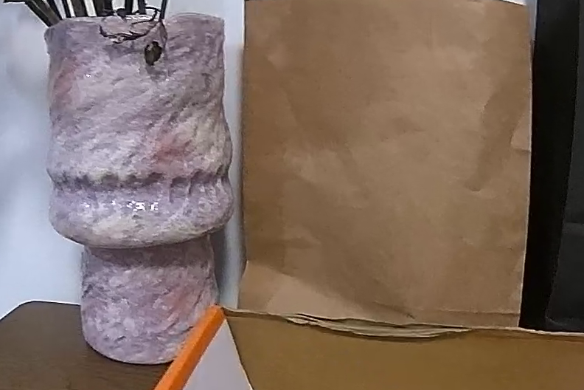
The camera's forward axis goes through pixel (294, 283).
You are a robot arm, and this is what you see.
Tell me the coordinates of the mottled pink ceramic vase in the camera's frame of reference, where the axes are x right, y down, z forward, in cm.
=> [-8.8, -7.3, 31.8]
